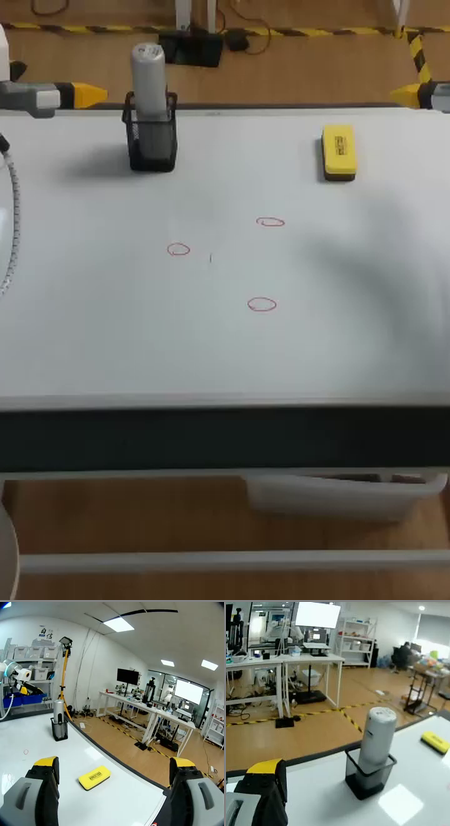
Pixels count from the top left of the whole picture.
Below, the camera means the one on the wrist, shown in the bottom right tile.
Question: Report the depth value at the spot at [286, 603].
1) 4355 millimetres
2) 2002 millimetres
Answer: 1) 4355 millimetres

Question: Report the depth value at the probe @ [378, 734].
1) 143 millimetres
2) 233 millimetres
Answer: 2) 233 millimetres

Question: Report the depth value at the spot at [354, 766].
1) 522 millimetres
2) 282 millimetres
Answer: 2) 282 millimetres

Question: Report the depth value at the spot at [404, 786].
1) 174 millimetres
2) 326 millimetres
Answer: 2) 326 millimetres

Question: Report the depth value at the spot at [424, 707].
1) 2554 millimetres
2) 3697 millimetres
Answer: 1) 2554 millimetres

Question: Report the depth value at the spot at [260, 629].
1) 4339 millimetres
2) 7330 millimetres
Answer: 1) 4339 millimetres

